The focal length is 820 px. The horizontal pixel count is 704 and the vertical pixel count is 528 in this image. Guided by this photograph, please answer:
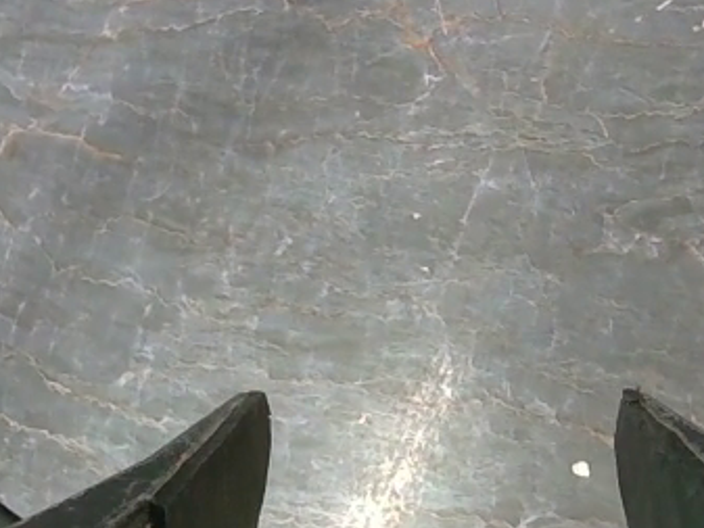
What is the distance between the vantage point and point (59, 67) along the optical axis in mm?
483

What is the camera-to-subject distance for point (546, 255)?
351 mm

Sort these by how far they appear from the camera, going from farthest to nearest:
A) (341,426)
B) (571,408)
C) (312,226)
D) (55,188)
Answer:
1. (55,188)
2. (312,226)
3. (341,426)
4. (571,408)

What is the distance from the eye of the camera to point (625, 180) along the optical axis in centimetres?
34.7

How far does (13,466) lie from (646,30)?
0.371m

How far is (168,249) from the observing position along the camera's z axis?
424mm

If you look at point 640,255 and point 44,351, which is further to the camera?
point 44,351

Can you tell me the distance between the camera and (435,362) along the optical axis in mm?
357

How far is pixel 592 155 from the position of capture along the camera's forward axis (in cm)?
35.5

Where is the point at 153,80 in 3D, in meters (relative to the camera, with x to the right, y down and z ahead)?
(-0.104, -0.097, 0.456)

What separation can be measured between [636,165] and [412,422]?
5.84 inches

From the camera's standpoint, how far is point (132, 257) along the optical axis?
1.413 feet

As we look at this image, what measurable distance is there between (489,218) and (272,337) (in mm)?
116

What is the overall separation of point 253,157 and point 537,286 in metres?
0.159

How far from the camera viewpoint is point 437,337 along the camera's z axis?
1.179ft

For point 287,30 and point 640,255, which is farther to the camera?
point 287,30

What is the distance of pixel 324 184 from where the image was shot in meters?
0.401

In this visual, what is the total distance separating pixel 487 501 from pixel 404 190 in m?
0.147

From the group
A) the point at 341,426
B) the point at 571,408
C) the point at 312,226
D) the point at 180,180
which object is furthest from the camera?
the point at 180,180

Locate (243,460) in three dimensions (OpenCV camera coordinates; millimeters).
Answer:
(-17, 32, 133)

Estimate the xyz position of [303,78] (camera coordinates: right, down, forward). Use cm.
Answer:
(-2.3, -9.3, 42.1)

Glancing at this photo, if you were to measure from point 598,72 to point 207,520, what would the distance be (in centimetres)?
30.9

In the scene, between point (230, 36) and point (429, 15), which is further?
point (230, 36)
